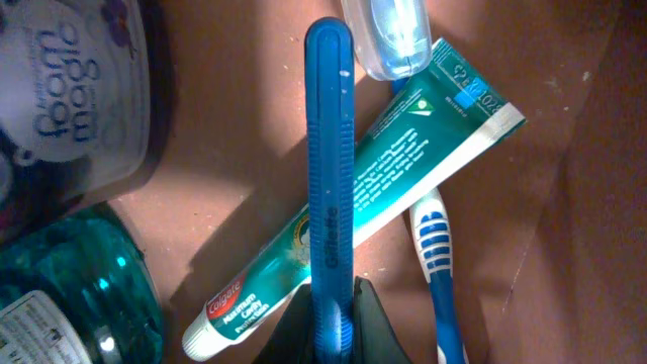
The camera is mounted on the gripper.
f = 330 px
**By what amount is the spot at pixel (59, 277) deeper than the blue handle at (329, 151)?
[1] 90 mm [2] 189 mm [3] 42 mm**
[3]

**How far back from the lens is the toothpaste tube at (405, 161)?
[1] 712 mm [2] 369 mm [3] 191 mm [4] 99 mm**
[4]

**What's the camera's distance to the spot at pixel (474, 204)?
[1] 42 mm [2] 122 mm [3] 72 mm**
[2]

**Measure the straight-line distance from the toothpaste tube at (405, 161) to the spot at pixel (78, 119).
[1] 85 mm [2] 42 mm [3] 10 mm [4] 21 mm**
[1]

**Please tell me whether the spot at pixel (78, 119) or the spot at pixel (412, 108) is farther from the camera.
[1] the spot at pixel (78, 119) [2] the spot at pixel (412, 108)**
[2]

**The spot at pixel (458, 14) is less than 200 mm from camera, true?
[1] No [2] Yes**
[2]

**Distance, the spot at pixel (458, 14) to the blue handle at (329, 151)?
[1] 39 mm [2] 77 mm**
[2]

**Need depth of the spot at pixel (569, 252) from the camera.
[1] 67 mm [2] 106 mm**
[2]

